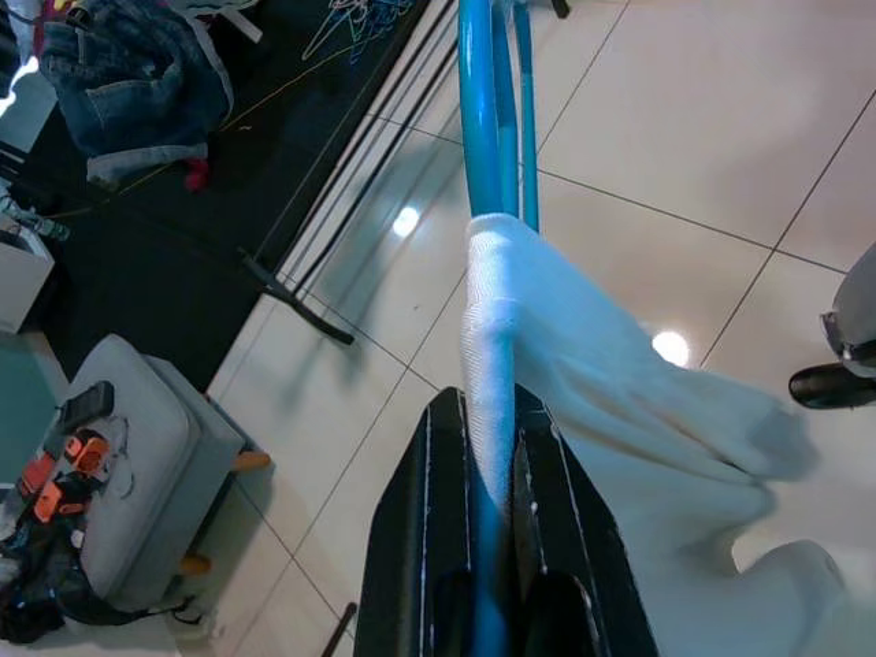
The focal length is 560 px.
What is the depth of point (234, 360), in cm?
136.5
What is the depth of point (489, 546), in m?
0.073
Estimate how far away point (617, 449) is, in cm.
14.0
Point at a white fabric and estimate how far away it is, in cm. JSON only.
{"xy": [616, 389], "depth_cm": 13.4}
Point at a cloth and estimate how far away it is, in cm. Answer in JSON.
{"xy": [138, 78], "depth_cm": 86.9}
